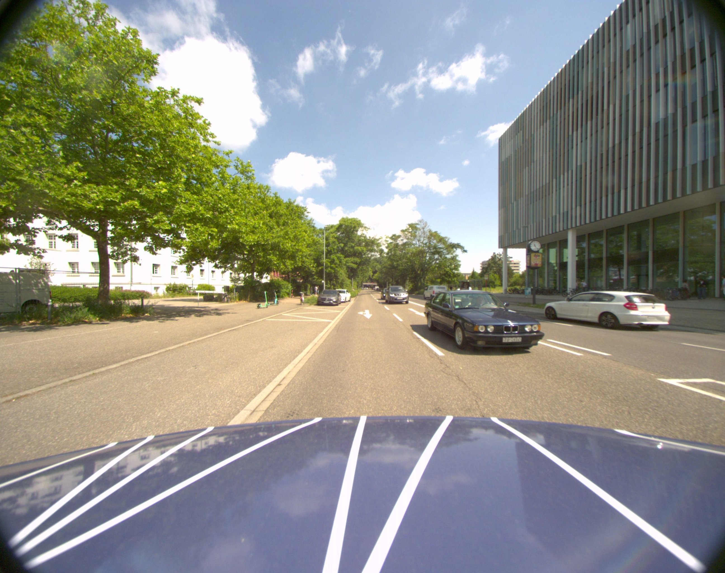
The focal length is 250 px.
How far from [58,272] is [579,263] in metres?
63.0

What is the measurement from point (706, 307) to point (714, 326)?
9.57 meters

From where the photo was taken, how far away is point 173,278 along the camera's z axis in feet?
111

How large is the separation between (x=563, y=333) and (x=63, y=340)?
51.4ft

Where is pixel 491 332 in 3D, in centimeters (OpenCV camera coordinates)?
(296, 100, 592)

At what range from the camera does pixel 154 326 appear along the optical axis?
9.94 meters

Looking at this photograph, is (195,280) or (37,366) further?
(195,280)

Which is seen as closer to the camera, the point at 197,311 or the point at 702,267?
the point at 197,311

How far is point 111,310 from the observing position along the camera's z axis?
10724 mm

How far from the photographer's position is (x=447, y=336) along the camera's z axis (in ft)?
23.0

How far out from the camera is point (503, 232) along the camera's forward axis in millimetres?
44042

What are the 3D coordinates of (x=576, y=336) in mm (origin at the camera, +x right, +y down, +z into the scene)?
(7061, 1548, 8447)

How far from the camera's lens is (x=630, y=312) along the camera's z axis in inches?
343

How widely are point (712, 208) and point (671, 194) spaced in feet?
21.7

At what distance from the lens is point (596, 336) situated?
8.34 m

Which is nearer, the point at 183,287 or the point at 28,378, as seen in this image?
the point at 28,378

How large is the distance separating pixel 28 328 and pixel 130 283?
25.1 m

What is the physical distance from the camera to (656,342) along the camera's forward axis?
7.68m

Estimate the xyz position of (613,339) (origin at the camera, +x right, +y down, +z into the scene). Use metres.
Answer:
(7.85, 1.56, 8.01)

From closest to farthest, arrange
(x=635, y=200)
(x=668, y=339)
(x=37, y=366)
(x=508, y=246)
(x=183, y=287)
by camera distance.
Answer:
(x=37, y=366), (x=668, y=339), (x=635, y=200), (x=183, y=287), (x=508, y=246)

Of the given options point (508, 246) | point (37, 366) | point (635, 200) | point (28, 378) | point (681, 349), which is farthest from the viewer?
point (508, 246)

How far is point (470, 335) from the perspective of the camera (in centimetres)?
599

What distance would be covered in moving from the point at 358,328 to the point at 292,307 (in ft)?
36.6
